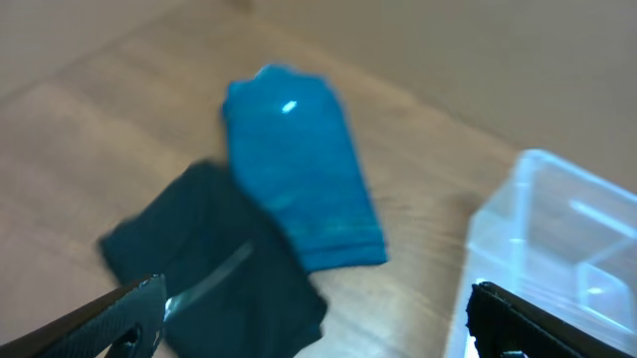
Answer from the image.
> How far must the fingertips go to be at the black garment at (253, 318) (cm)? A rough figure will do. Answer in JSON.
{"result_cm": 24}
